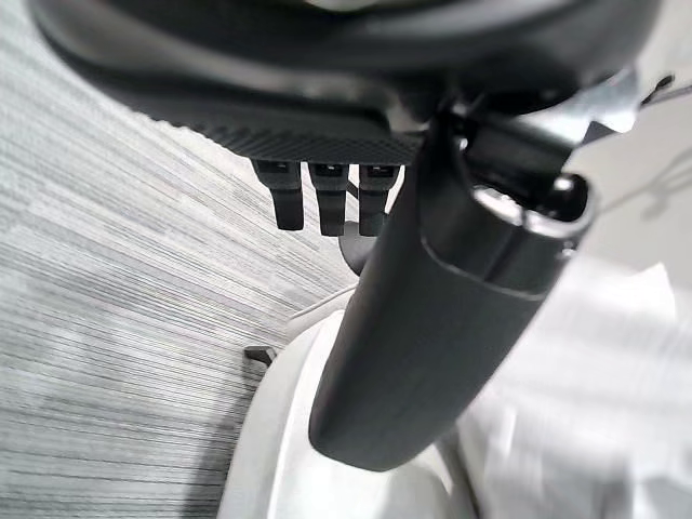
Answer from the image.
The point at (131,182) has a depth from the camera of 65 centimetres.
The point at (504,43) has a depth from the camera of 4 centimetres.
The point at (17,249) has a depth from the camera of 50 centimetres.
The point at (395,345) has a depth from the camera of 7 centimetres.
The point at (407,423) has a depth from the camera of 9 centimetres.
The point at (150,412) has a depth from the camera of 58 centimetres.
